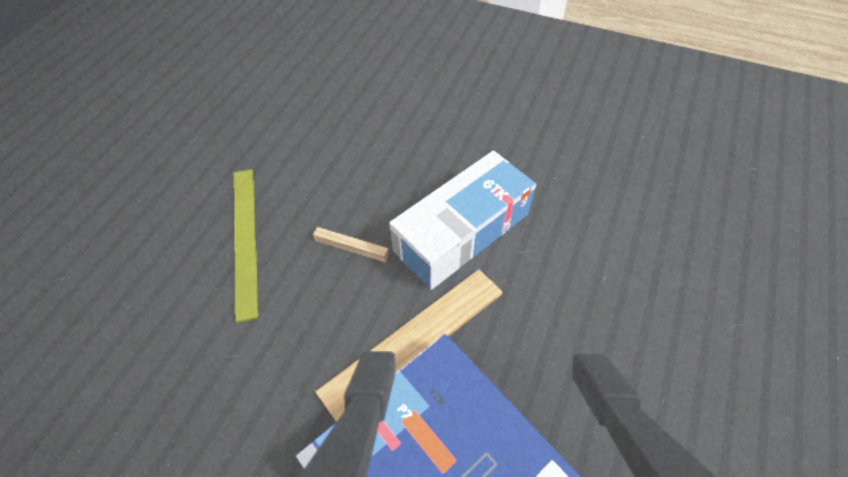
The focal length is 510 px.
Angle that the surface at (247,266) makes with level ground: 0 degrees
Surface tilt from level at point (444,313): 0 degrees
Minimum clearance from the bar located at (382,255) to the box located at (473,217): 5 millimeters
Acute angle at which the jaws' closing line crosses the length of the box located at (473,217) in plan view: 42 degrees
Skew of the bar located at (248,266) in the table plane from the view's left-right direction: 78 degrees
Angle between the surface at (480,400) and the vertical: 90 degrees
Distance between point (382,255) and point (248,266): 120 millimeters
